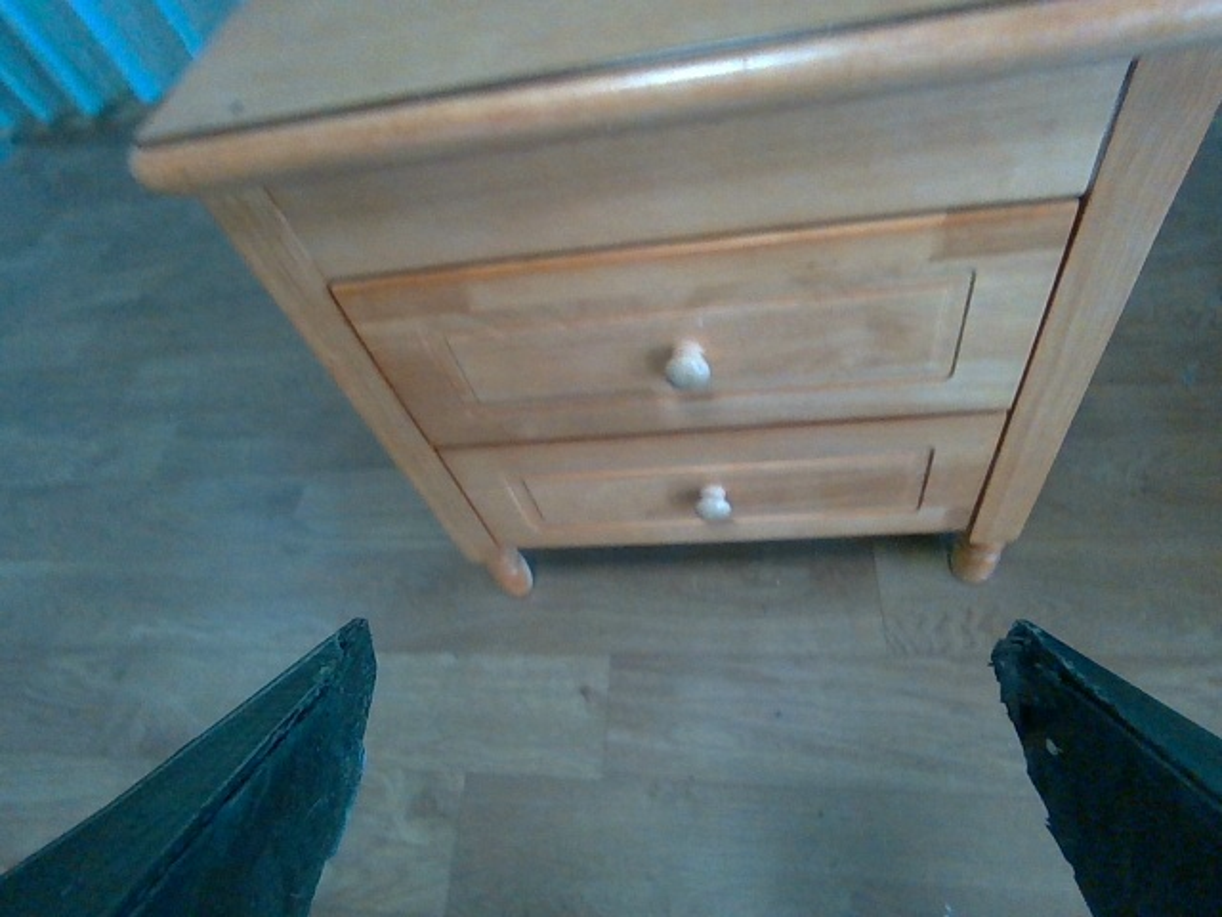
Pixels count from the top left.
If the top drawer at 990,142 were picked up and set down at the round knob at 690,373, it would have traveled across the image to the left.
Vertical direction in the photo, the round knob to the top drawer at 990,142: up.
